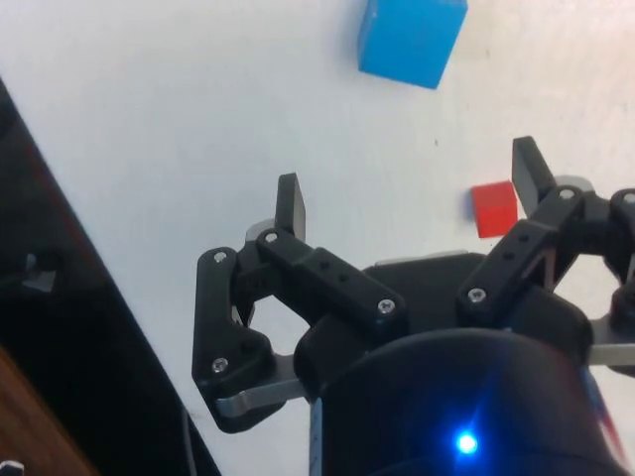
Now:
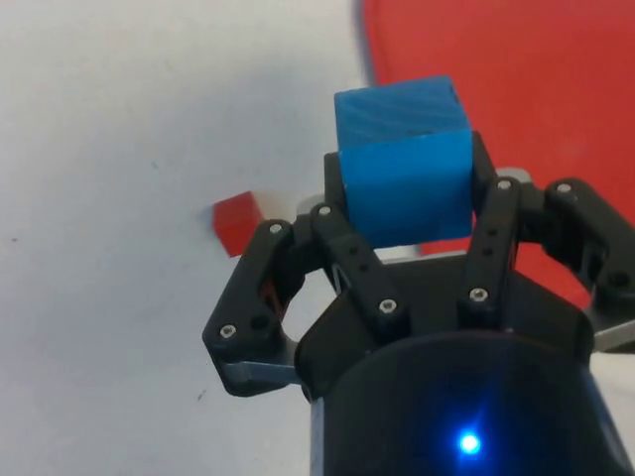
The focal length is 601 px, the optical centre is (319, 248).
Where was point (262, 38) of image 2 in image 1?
[583, 45]
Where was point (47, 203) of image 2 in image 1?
[332, 162]
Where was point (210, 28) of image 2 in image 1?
[541, 29]
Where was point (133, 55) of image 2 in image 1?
[463, 43]
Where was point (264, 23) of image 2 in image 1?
[590, 32]
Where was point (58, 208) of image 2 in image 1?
[339, 168]
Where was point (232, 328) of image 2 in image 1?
moved
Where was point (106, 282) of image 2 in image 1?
[350, 240]
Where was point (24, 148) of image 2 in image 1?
[335, 111]
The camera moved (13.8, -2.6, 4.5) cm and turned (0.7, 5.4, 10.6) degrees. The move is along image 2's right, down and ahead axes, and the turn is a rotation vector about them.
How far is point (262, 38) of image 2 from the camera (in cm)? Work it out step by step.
Same point in image 1: (583, 45)
Lens distortion: small
Without the rotation = (583, 45) rotated by (-0.7, -5.4, -10.6) degrees = (478, 21)
Disparity in x = 478 - 262 = 216 px
Pixels from centre = 478 - 319 = 159 px
Depth = (focal length · move right - pixels from centre · move ahead) / disparity = (601 · 13.8 - 159 · 4.5) / 216 = (8293.8 - 715.5) / 216 = 7578.3 / 216 = 35.1 cm
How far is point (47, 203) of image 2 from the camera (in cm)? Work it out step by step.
Same point in image 1: (332, 162)
Lens distortion: small
Without the rotation = (332, 162) rotated by (-0.7, -5.4, -10.6) degrees = (260, 173)
Disparity in x = 260 - 47 = 213 px
Pixels from centre = 260 - 319 = -59 px
Depth = (focal length · move right - pixels from centre · move ahead) / disparity = (601 · 13.8 - (-59) · 4.5) / 213 = (8293.8 - (-265.5)) / 213 = 8559.3 / 213 = 40.2 cm
